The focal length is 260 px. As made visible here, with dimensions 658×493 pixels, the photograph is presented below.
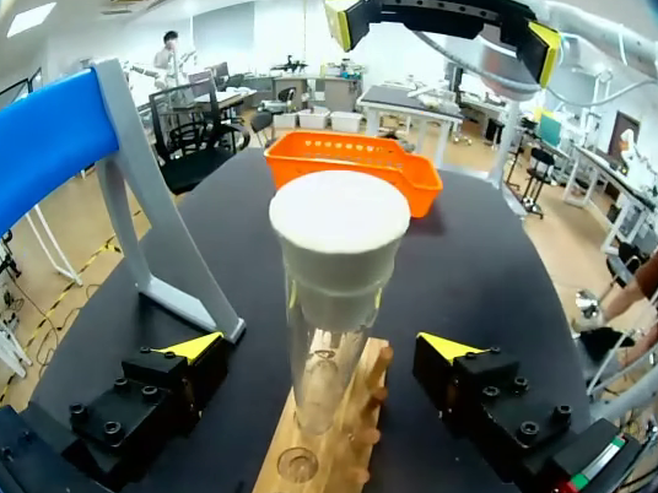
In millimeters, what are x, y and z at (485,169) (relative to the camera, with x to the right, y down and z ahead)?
(1949, -932, 2709)

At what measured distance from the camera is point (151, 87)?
70.71 inches

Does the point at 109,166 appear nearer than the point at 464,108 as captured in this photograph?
Yes

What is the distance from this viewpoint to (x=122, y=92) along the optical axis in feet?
0.309

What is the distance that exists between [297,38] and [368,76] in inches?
61.89

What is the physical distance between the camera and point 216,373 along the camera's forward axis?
0.293ft

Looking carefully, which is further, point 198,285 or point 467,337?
point 467,337

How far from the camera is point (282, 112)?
2244mm

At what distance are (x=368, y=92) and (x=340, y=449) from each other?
2.191 meters

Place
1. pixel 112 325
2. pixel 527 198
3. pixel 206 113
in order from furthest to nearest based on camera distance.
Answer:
pixel 527 198 → pixel 206 113 → pixel 112 325

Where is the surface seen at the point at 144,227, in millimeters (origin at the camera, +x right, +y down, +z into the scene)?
(-1408, -139, 1626)

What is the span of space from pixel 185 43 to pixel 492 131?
22.023 ft

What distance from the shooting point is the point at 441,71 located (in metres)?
3.731

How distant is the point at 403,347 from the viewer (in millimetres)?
248

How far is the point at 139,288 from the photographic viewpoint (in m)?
0.262

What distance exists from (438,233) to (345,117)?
324.9cm

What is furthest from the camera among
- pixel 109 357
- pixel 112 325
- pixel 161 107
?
pixel 161 107

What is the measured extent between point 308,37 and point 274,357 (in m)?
5.317

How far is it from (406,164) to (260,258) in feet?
1.127

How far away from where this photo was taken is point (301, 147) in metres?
0.506

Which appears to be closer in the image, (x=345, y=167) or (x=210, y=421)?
(x=210, y=421)

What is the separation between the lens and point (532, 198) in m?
2.181

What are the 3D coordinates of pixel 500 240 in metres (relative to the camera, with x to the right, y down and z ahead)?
(0.306, -0.008, 0.393)
